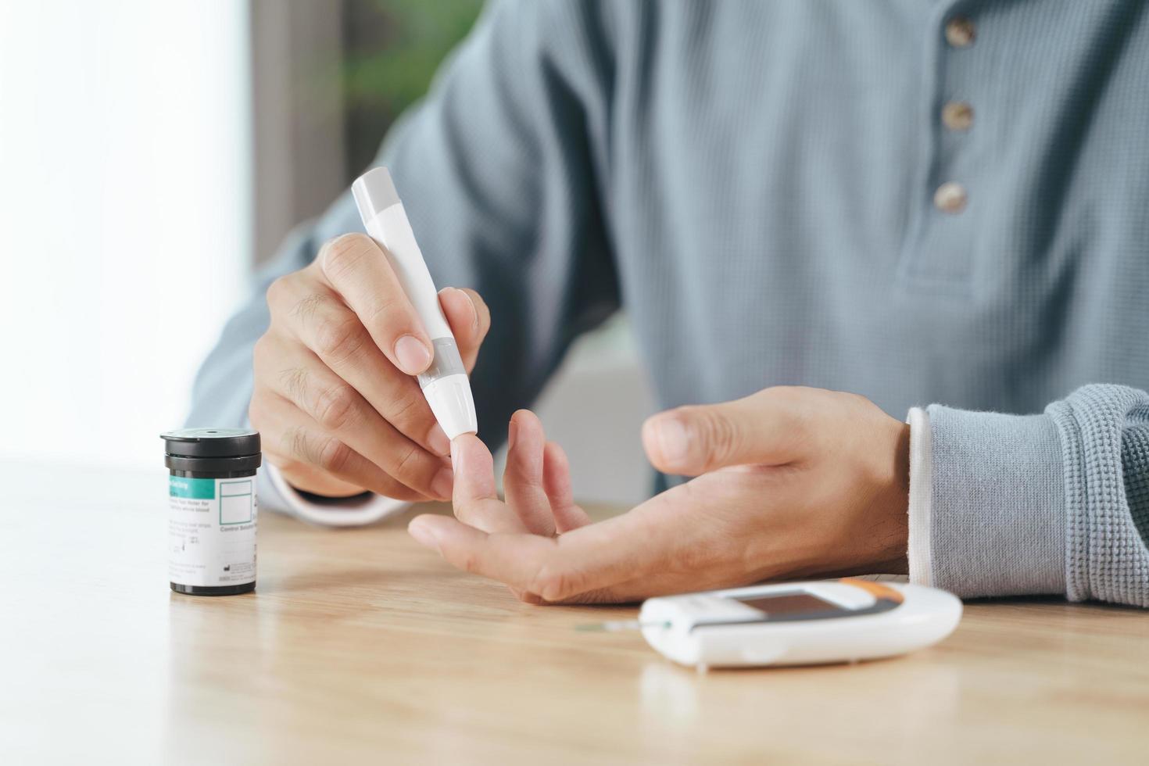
**Distance of the white lancet pen @ [420, 296] from the lens in inches?**
23.3 inches

**How much is the distance from the sleeve cuff @ [989, 506] to the test strip vial @ [212, 510] in inches?**
9.9 inches

**Is it the case that the test strip vial @ [212, 510] is closer to the camera than the spot at [1036, 331]?**
yes

**What is the Euclidean distance between the white lancet pen @ [420, 296] and the black vial cap @ [212, 449] in inches?**
3.6 inches

**Find which of the spot at [988, 203] and the spot at [306, 374] lies farther from the camera.**
the spot at [988, 203]

**distance camera the black vial cap @ [212, 449]
Give it in inches.**
21.7 inches

**does the camera sit more than 42 inches from the sleeve cuff @ [989, 506]**
no

